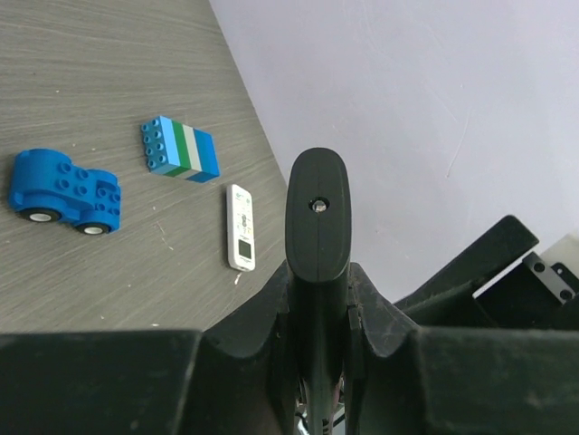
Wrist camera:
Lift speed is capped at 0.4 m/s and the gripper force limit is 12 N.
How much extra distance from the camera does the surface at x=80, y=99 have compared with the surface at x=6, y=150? by 84 mm
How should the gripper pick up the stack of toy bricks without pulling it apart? Grip it gently across its sides
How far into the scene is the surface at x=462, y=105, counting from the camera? It's 694 mm away.
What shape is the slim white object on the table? It is a long, narrow rectangle.
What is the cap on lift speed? 0.4 m/s
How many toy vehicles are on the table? One
